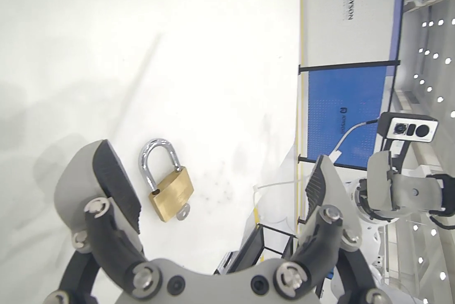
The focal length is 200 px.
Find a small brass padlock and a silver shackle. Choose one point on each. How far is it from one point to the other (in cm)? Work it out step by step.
Small brass padlock: at (169, 197), depth ≈ 18.8 cm
Silver shackle: at (156, 142), depth ≈ 17.4 cm
Gap across the image ≈ 5.2 cm
Depth gap = 18.8 - 17.4 = 1.4 cm
Straight-line distance = sqrt(gap across the image^2 + depth gap^2) = sqrt(5.2^2 + 1.4^2) = 5.4 cm
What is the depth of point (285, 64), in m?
0.443
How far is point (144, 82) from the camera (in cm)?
15.8
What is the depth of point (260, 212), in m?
2.394
